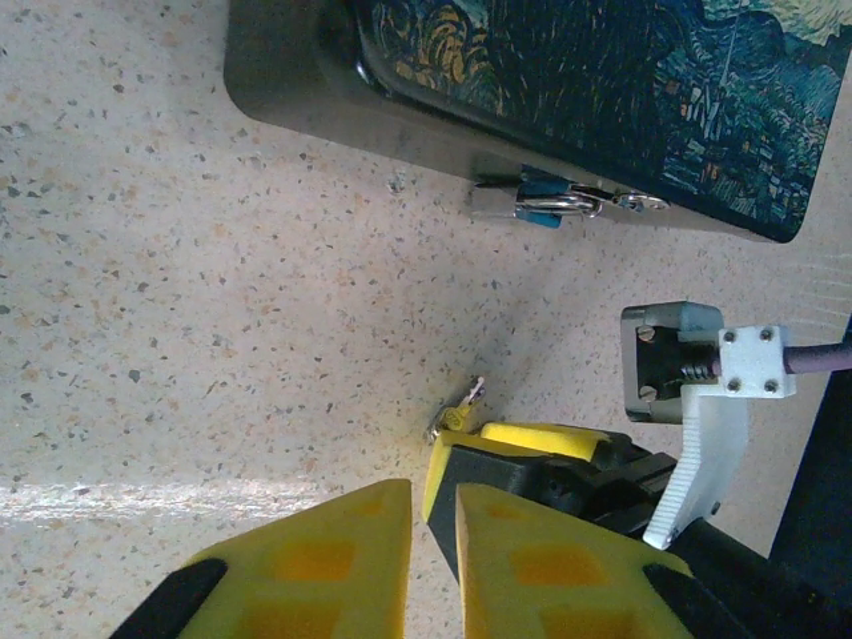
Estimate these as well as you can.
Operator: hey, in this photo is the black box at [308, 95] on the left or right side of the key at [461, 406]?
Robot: left
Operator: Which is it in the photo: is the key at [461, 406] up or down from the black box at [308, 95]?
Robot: down
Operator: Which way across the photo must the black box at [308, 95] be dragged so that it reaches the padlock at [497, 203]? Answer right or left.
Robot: right
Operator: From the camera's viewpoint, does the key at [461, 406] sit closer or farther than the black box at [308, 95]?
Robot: farther
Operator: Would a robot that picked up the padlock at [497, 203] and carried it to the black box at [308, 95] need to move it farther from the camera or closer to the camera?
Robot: closer
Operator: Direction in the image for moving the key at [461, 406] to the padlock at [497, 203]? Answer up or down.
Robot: up
